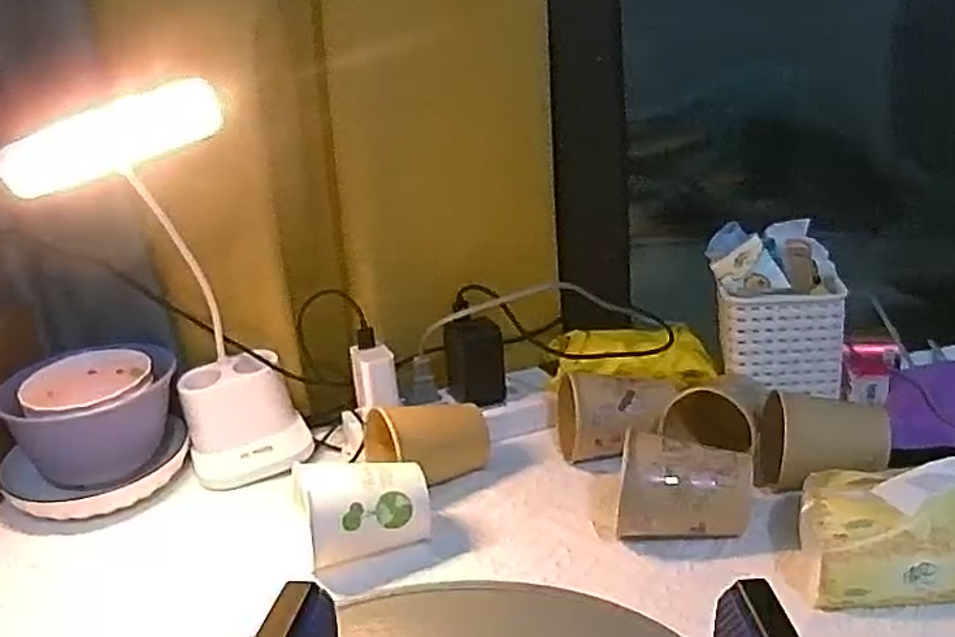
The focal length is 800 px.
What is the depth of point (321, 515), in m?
0.478
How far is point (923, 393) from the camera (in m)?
0.580
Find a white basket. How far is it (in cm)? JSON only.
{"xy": [777, 339], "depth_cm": 60.7}
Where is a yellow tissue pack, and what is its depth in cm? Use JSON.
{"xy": [871, 551], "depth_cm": 40.7}
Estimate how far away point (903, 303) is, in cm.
85.8
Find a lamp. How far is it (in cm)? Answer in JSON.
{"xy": [250, 433], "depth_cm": 64.5}
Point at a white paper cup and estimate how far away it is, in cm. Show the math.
Location: (365, 510)
Opposite edges: (307, 518), (426, 488)
Size in the image = √((426 − 307)² + (518 − 488)²) = 123 px
Real size ≈ 8.0 cm
Depth = focal length × real size / size in the image = 800 × 8.0 / 123 = 52.0 cm
